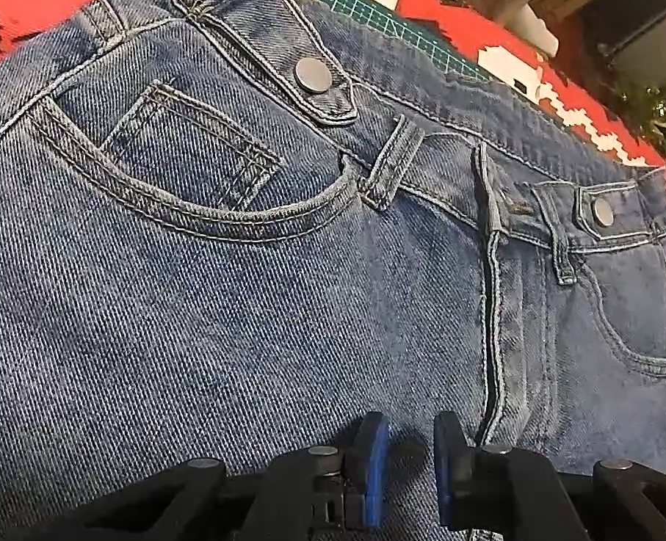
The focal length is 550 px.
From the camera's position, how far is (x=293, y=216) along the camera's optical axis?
17.6cm

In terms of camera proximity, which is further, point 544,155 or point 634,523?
point 544,155

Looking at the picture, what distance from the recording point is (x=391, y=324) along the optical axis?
0.187m

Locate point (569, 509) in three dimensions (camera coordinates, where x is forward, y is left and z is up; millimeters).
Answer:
(74, -36, -37)

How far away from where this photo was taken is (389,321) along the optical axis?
18.8cm

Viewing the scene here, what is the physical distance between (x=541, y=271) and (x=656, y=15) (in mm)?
1560

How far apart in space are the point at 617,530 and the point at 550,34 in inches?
60.25

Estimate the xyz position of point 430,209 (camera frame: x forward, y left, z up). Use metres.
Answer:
(0.213, -0.038, 0.024)

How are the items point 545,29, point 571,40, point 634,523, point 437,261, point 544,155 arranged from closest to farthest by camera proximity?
point 634,523 → point 437,261 → point 544,155 → point 545,29 → point 571,40

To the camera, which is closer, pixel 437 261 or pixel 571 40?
pixel 437 261

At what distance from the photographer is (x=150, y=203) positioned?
0.540 feet

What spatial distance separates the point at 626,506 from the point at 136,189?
0.156 metres

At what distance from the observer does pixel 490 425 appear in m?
0.186

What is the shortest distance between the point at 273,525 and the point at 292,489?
0.013 metres

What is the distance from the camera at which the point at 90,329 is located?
141 millimetres

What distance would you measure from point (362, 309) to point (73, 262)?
3.72 inches

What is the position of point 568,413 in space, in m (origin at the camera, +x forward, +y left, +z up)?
(0.210, -0.099, -0.061)

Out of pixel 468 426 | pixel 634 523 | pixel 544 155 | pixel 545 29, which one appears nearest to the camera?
pixel 634 523

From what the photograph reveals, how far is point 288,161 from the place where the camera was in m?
0.191

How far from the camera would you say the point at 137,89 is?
0.578 feet

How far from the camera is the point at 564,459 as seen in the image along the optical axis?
200mm

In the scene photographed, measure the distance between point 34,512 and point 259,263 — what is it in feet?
0.330

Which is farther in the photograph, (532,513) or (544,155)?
(544,155)
